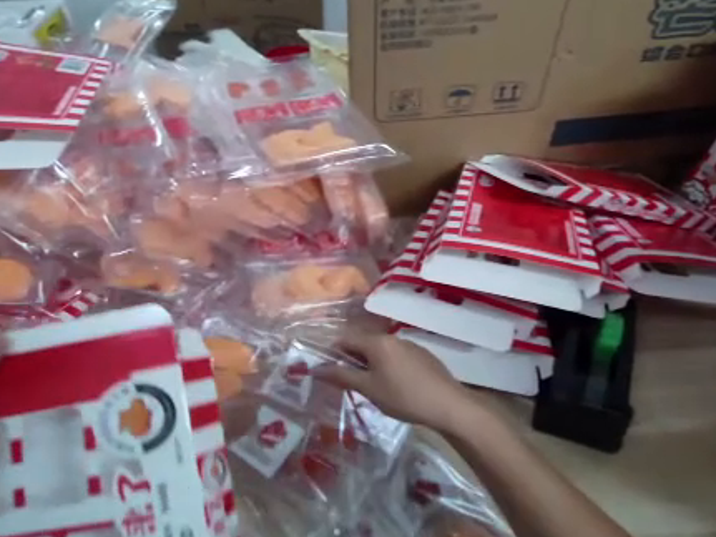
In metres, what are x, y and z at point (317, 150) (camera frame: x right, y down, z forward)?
(-0.039, -0.150, 0.489)

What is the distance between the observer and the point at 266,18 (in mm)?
1716

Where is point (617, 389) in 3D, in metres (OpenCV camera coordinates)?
(0.189, 0.113, 0.452)

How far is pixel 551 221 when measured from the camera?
1.822 feet

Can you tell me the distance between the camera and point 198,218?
476mm

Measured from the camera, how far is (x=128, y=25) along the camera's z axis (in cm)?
56.6

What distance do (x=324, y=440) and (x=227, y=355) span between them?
0.356 ft

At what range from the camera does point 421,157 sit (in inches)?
23.51

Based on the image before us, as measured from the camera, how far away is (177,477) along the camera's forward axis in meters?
0.252

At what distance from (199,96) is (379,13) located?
0.704 ft

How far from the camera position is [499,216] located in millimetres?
523

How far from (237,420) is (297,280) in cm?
17.1

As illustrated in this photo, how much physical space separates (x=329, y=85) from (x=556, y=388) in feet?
1.401

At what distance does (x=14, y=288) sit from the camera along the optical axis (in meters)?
0.408

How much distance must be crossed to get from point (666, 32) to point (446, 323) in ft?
1.428

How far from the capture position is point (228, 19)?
1684 mm

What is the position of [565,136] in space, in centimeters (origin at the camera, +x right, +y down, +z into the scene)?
(24.5, -20.7, 62.2)
